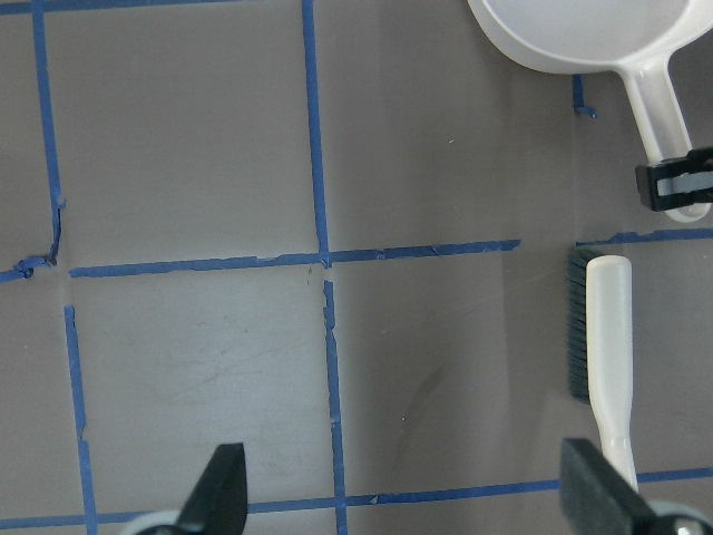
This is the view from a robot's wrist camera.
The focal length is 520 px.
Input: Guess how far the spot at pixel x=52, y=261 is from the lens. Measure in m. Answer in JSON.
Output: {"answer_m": 0.47}
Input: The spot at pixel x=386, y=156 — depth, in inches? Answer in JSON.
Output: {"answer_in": 19}
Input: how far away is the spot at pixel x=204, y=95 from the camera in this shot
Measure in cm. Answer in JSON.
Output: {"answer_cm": 46}
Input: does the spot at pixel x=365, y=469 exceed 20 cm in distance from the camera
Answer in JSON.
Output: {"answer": true}
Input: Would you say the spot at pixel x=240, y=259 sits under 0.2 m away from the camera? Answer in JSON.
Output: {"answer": false}
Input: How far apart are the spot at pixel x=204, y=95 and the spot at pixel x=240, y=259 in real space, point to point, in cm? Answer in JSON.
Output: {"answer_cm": 15}
